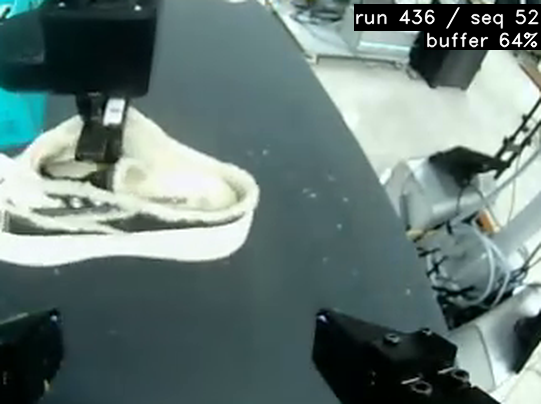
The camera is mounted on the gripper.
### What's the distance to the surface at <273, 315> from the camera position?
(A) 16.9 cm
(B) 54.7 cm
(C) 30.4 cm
C

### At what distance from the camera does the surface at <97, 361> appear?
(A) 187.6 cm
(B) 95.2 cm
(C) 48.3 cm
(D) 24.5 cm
D

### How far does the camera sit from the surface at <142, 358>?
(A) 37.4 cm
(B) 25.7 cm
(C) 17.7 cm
B

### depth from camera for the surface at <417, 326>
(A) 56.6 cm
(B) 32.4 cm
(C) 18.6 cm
B

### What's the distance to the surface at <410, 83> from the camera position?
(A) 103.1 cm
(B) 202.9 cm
B

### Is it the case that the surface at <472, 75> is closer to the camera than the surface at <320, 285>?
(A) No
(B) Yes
A

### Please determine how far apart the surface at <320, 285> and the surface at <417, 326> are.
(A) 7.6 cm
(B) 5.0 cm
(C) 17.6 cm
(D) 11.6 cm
D

